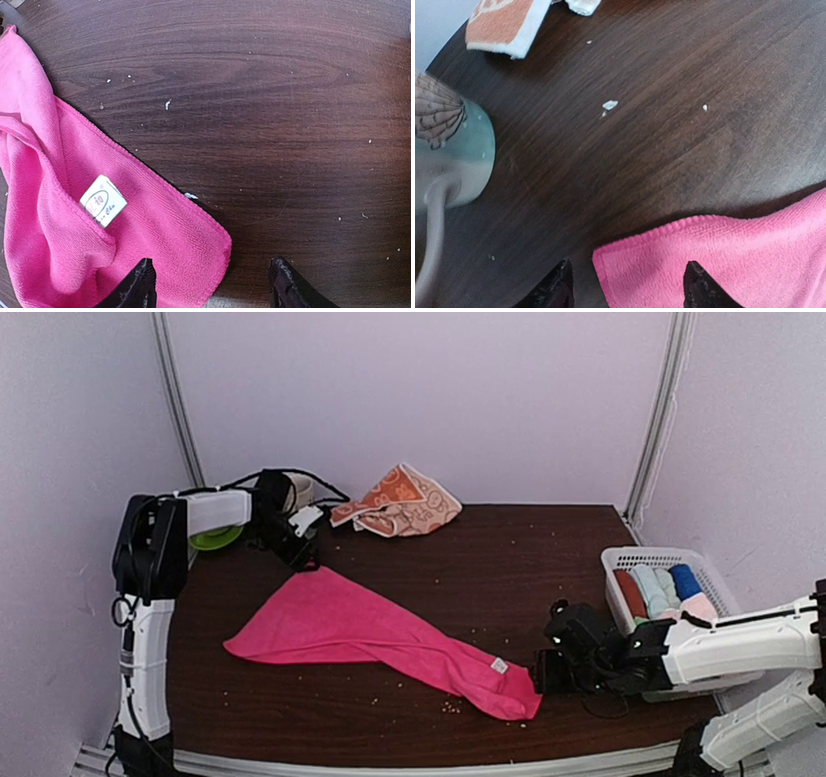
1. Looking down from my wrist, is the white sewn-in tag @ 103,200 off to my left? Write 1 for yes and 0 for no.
1
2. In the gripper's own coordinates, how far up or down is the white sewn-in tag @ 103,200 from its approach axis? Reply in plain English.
In tool coordinates, the vertical delta from the gripper's pointing axis to the white sewn-in tag @ 103,200 is 1 cm up.
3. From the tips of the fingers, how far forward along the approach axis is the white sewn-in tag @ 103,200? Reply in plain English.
Moving straight along its axis, the tool tip reaches the level of the white sewn-in tag @ 103,200 after 4 cm.
